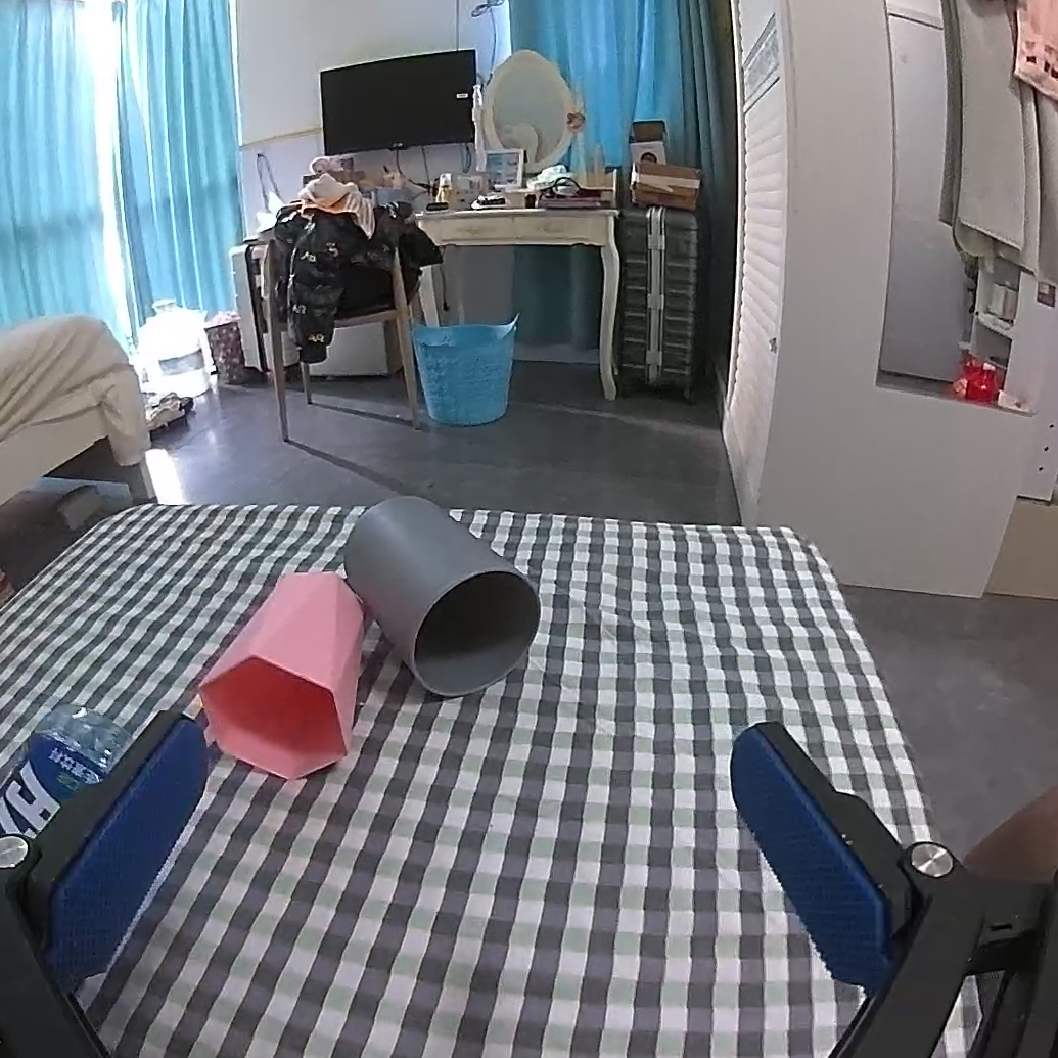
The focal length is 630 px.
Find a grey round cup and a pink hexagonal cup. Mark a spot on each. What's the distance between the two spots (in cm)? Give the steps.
Grey round cup: at (447, 643), depth ~ 33.6 cm
Pink hexagonal cup: at (281, 689), depth ~ 24.7 cm
Gap across the image ~ 6.5 cm
Depth gap = 33.6 - 24.7 = 8.9 cm
Distance = sqrt(gap across the image**2 + depth gap**2) = sqrt(6.5**2 + 8.9**2) = 11.0 cm
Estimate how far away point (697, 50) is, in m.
1.80
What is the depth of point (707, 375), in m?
2.22
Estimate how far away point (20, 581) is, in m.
1.35
